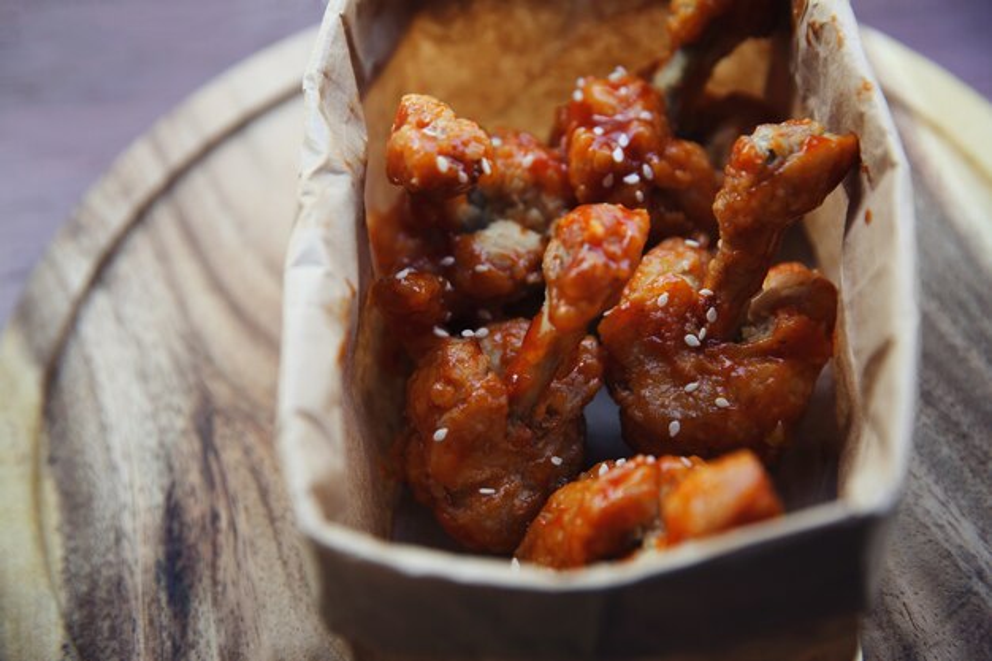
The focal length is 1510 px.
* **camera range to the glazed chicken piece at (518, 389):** 33.1 cm
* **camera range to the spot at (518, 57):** 40.8 cm
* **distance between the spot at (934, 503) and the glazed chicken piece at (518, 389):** 11.2 cm
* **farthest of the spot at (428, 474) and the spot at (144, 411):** The spot at (144, 411)
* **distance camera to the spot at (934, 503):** 36.9 cm
